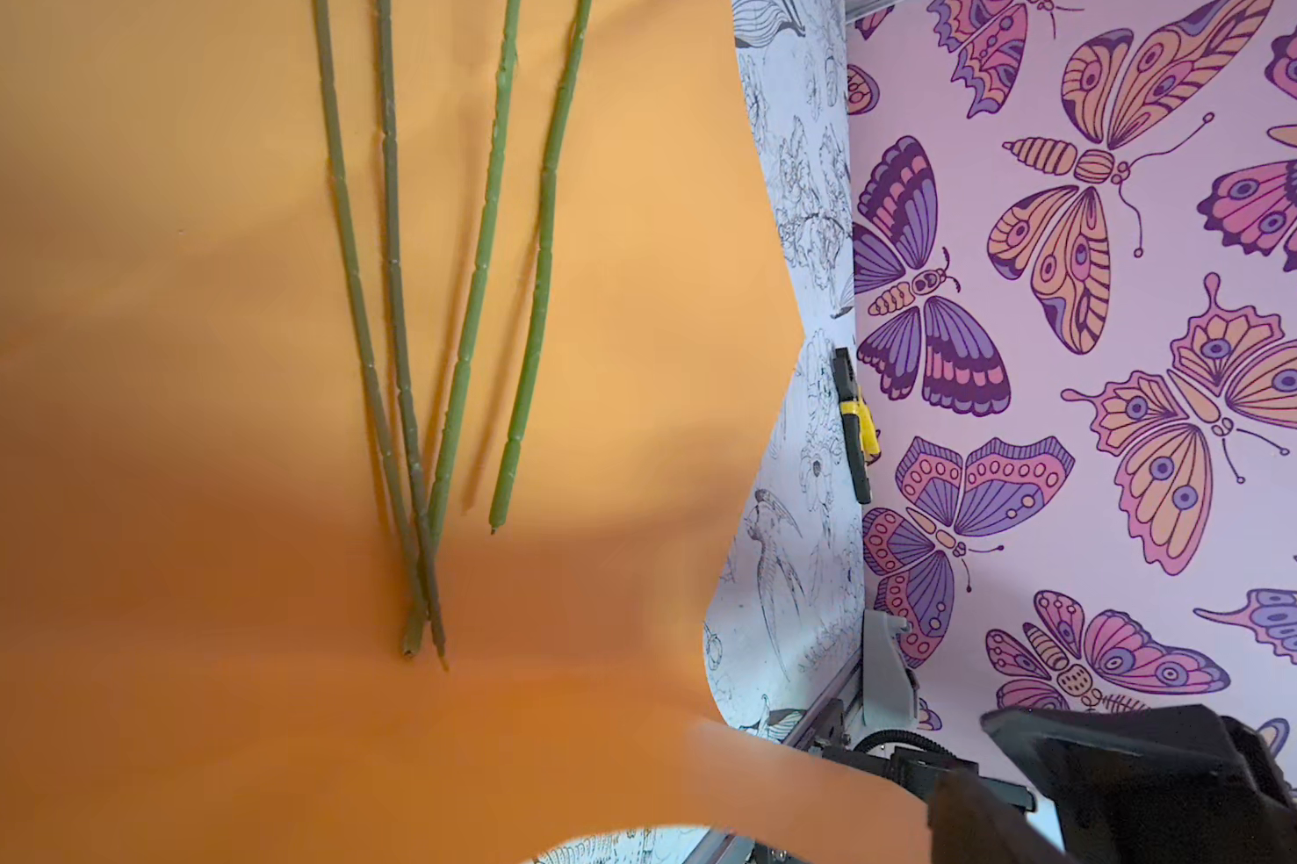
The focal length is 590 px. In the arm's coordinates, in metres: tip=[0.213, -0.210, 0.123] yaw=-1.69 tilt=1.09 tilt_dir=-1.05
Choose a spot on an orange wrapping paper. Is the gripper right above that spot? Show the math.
Orange wrapping paper: pixel (163, 782)
Going straight down, the gripper lands at: (274, 699)
Error right in the picture ≈ -0.023 m
Error up in the picture ≈ -0.013 m
Picture right, in the arm's axes = (cos(yaw), sin(yaw)) = (cos(-1.69), sin(-1.69)) = (-0.119, -0.993)
Picture up, in the arm's axes = (-sin(yaw), cos(yaw)) = (0.993, -0.119)
Move = error right × picture right + error up × picture up = -0.023 × (-0.119, -0.993) + (-0.013) × (0.993, -0.119) = (-0.010, 0.024) m
New position = tip + move = (0.213, -0.210) + (-0.010, 0.024) = (0.203, -0.186) m
Distance to move = √((-0.010)² + 0.024²) = 0.026 m
Lined up (within 0.02 m)? 0.026 ≥ 0.02, so no
